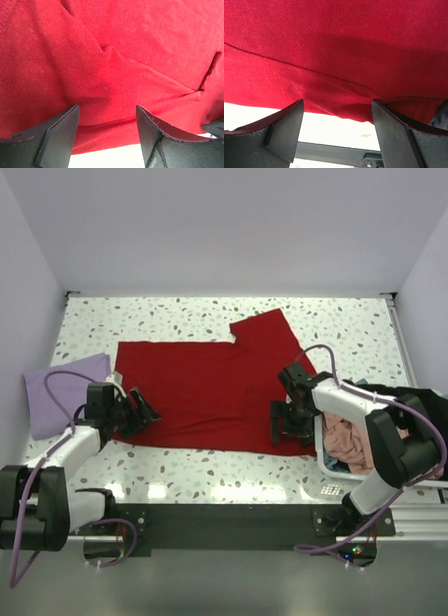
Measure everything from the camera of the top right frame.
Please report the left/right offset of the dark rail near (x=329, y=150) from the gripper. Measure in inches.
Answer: left: 0.7
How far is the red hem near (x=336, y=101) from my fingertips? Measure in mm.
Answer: 3
